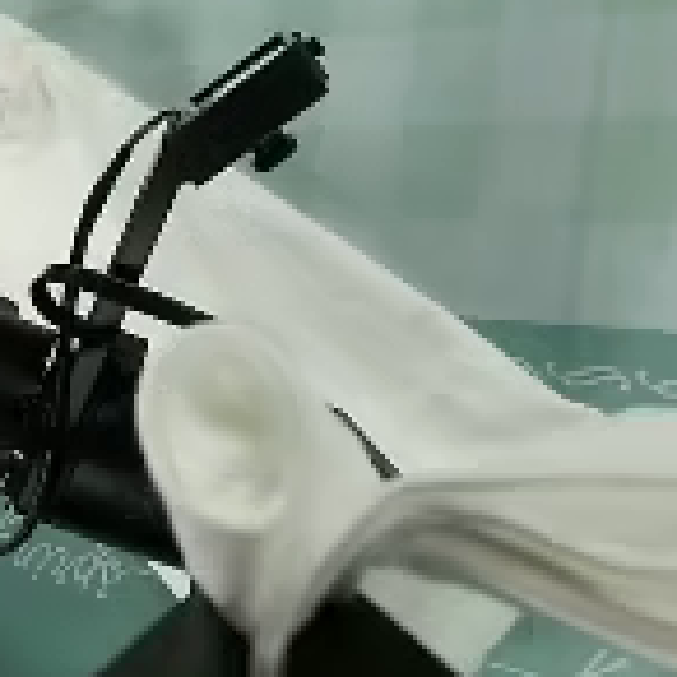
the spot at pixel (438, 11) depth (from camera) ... 0.45 m
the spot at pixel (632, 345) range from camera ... 0.40 m
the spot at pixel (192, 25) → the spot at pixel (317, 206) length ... 0.12 m
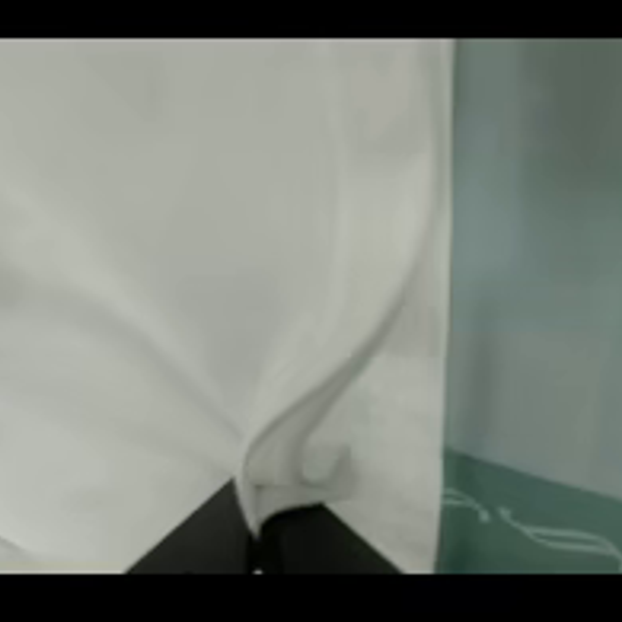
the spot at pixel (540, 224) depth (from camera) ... 0.16 m
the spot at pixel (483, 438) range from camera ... 0.20 m
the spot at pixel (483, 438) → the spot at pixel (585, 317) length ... 0.05 m
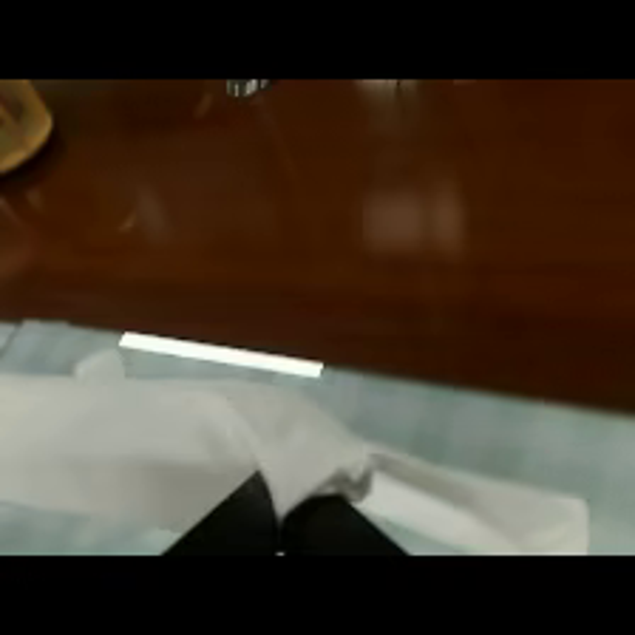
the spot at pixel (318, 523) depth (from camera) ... 0.15 m
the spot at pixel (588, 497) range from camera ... 0.62 m
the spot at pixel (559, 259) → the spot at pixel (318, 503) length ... 0.61 m
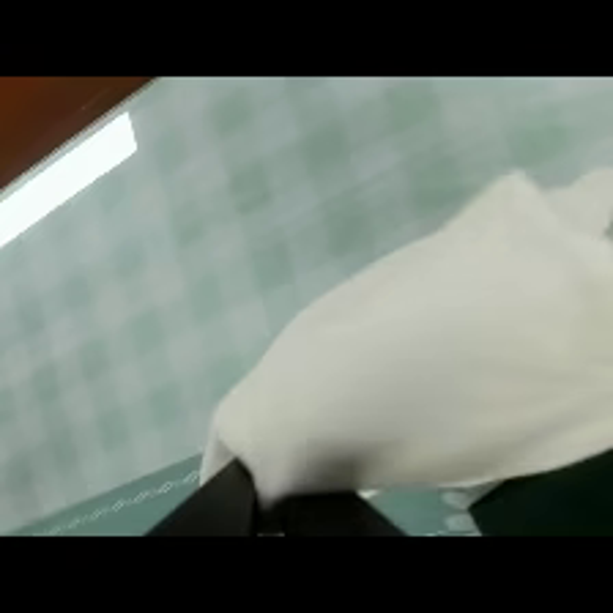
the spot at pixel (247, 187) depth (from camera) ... 0.61 m
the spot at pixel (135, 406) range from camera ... 0.68 m
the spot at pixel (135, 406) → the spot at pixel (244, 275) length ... 0.19 m
